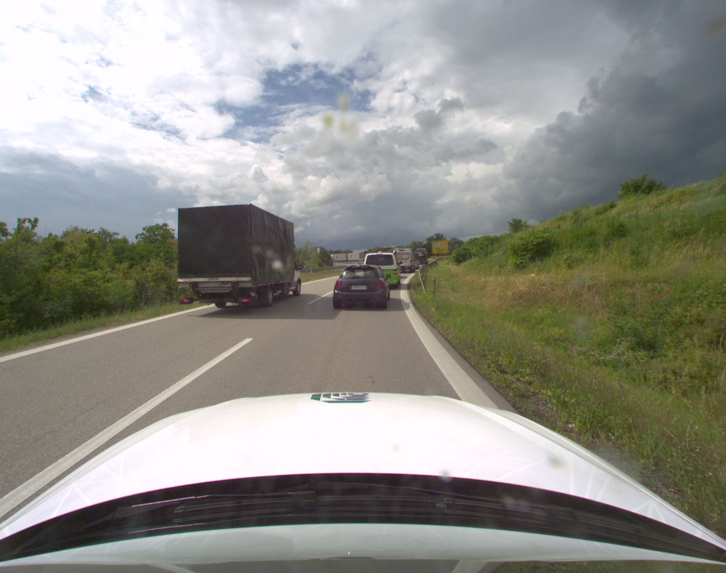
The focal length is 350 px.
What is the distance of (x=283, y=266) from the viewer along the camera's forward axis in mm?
13048

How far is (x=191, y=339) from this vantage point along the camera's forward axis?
6999 mm

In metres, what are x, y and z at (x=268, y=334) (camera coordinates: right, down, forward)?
(-2.04, 1.00, 7.45)

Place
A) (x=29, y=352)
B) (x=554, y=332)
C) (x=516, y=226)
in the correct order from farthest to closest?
1. (x=516, y=226)
2. (x=554, y=332)
3. (x=29, y=352)

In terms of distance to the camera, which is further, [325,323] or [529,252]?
[529,252]

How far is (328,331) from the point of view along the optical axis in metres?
7.76

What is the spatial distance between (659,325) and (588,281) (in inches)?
139

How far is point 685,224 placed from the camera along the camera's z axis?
15.3 metres

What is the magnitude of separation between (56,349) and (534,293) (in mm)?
12562

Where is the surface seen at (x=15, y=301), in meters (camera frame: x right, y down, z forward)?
(-11.94, 0.53, 11.25)

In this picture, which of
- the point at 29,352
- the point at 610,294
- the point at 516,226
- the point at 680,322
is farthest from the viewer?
the point at 516,226

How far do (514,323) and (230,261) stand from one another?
7.94 metres

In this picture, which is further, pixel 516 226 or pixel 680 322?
pixel 516 226

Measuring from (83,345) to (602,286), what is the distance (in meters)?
12.0

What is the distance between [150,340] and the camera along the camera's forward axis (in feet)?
22.7

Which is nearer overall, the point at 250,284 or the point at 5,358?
the point at 5,358

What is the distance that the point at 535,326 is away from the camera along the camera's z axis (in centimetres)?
910

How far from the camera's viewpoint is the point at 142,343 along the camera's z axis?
6.62m

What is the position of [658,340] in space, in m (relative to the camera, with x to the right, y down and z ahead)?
(4.85, 0.86, 6.39)

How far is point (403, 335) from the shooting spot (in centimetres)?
733

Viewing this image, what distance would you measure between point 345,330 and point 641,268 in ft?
28.0

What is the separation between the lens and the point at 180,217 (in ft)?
31.8

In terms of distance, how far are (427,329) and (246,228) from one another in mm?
5648
